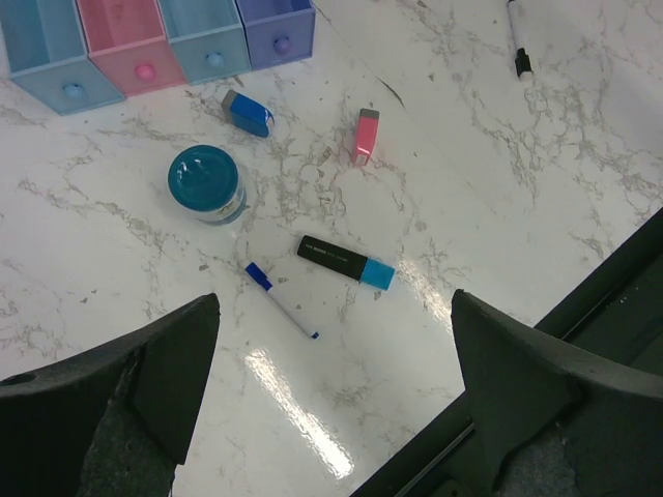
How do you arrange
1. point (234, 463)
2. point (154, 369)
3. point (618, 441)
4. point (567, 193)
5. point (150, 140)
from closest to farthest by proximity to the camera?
point (618, 441) < point (154, 369) < point (234, 463) < point (150, 140) < point (567, 193)

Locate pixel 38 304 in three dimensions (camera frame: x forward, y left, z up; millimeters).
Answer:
(415, 308, -57)

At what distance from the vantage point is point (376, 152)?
0.471 meters

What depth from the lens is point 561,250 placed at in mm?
471

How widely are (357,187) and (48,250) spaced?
33.8 centimetres

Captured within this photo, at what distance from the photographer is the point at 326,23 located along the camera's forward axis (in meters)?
0.491

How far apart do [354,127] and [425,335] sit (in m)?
0.250

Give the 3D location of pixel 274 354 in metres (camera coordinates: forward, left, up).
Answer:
(0.427, 0.067, -0.110)

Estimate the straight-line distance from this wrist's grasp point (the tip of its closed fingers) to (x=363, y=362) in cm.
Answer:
30.3

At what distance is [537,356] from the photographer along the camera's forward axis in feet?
0.282

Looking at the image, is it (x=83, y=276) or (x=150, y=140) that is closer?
(x=83, y=276)

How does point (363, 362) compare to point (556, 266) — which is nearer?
point (363, 362)

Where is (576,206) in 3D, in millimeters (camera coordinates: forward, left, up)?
(481, -286, 52)

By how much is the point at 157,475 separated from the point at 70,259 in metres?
0.405

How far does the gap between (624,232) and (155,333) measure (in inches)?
21.47

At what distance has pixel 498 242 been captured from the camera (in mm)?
466

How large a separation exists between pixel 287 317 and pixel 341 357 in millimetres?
72

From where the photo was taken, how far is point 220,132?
460 mm

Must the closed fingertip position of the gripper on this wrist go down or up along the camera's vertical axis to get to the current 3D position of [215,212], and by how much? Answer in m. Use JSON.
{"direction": "up", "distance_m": 0.054}

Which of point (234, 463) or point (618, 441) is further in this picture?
point (234, 463)

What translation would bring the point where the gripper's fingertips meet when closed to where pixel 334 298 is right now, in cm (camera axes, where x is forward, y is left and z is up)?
(29.2, 0.2, -3.4)

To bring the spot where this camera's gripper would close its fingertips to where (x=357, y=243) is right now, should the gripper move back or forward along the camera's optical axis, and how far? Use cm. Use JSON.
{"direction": "forward", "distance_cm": 30.3}

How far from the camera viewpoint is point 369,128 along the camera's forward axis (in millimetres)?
428

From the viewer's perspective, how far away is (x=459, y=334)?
0.138 meters

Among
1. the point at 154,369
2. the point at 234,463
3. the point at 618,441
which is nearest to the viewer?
the point at 618,441

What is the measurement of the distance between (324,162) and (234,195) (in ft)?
0.408

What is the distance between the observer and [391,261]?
452 millimetres
